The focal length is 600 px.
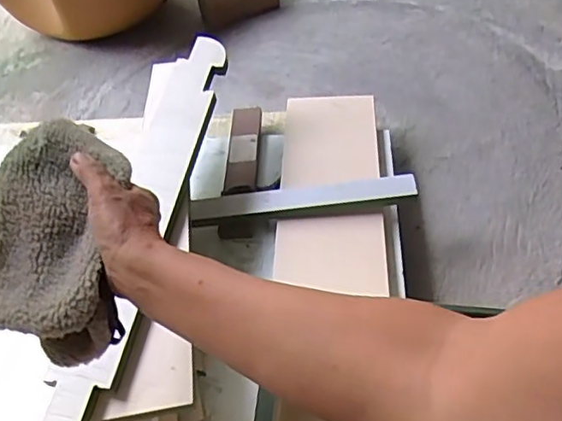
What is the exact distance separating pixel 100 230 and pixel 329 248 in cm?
37.9

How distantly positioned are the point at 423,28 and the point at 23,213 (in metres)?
0.901

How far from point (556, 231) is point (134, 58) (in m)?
0.806

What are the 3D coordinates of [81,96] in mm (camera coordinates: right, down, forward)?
(-350, -201, 1066)

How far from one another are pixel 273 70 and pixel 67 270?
74.6cm

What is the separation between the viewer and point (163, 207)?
695 mm

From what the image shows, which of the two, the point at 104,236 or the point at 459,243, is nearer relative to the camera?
the point at 104,236

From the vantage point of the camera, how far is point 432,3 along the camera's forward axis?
116.0 centimetres

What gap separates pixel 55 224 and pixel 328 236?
1.270 feet

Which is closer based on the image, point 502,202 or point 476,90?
point 502,202

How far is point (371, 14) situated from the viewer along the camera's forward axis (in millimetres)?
1169

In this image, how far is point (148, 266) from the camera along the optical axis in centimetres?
41.0

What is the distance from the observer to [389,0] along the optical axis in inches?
46.85

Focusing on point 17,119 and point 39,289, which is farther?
point 17,119

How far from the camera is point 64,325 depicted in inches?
16.30

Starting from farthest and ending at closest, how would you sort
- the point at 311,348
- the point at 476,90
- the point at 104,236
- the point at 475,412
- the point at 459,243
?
the point at 476,90, the point at 459,243, the point at 104,236, the point at 311,348, the point at 475,412

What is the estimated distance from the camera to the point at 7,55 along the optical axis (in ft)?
3.803

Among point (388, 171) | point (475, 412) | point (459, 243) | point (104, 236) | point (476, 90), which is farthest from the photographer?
point (476, 90)

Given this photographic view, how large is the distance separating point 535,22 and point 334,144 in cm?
51.6

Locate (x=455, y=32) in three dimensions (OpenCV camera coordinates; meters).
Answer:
(0.335, -0.341, 1.119)

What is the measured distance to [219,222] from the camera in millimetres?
782

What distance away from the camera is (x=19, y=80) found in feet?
3.654

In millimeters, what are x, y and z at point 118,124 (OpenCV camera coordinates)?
(-258, -138, 964)
